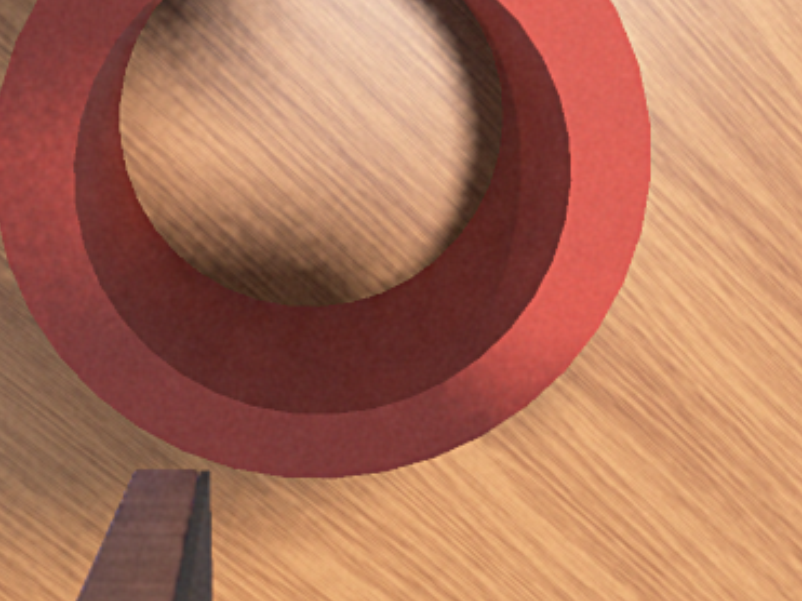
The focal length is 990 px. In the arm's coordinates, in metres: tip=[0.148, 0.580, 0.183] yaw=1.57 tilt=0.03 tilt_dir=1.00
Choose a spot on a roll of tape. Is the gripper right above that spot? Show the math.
Roll of tape: pixel (392, 342)
Spot straight below the gripper: (410, 271)
Gap right in the picture: about -0.006 m
Gap up in the picture: about -0.005 m
Picture right, in the arm's axes = (cos(yaw), sin(yaw)) = (cos(1.57), sin(1.57)) = (0.001, 1.000)
Picture up, in the arm's axes = (-sin(yaw), cos(yaw)) = (-1.000, 0.001)
Move = gap right * picture right + gap up * picture up = -0.006 * (0.001, 1.000) + (-0.005) * (-1.000, 0.001) = (0.005, -0.006) m
Target = tip + move = (0.148, 0.580) + (0.005, -0.006) = (0.153, 0.574) m
Length of the move = sqrt(0.005^2 + (-0.006)^2) = 0.008 m
Lined up (within 0.02 m)? 0.008 < 0.02, so yes
